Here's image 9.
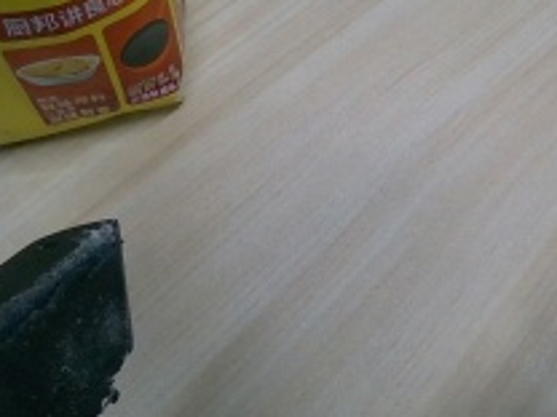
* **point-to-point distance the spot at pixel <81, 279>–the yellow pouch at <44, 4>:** 0.055 metres
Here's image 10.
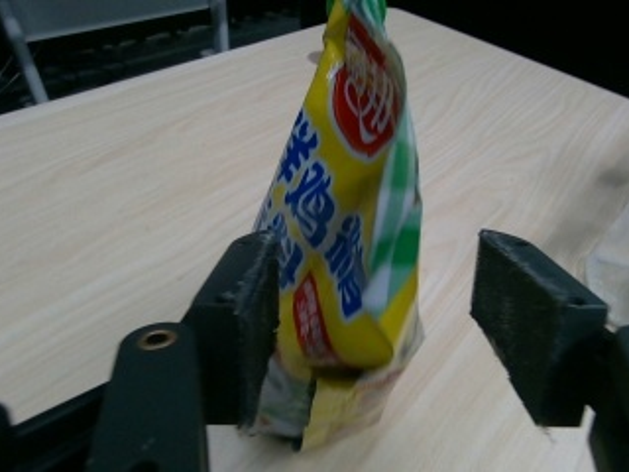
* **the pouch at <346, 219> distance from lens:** 0.099 metres
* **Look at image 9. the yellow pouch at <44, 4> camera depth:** 0.106 metres
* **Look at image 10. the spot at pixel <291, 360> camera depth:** 0.139 metres
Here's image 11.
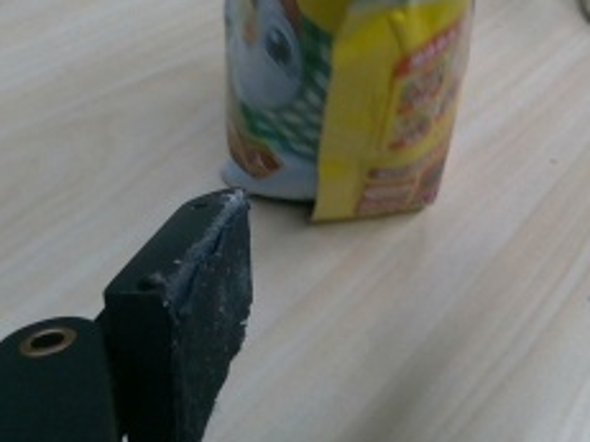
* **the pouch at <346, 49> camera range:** 0.125 metres
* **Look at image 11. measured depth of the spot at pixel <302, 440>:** 0.158 metres
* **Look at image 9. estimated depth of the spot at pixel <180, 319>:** 0.126 metres
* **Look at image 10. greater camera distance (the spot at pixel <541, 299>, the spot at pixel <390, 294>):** the spot at pixel <390, 294>
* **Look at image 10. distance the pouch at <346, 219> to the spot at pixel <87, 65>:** 2.198 metres
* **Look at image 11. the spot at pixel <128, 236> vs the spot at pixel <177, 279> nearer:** the spot at pixel <177, 279>
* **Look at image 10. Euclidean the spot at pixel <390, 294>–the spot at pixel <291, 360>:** 0.049 metres
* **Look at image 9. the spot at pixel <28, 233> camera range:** 0.139 metres
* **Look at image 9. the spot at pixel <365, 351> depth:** 0.121 metres
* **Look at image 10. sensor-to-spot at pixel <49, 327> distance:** 0.249 metres
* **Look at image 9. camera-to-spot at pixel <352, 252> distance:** 0.133 metres
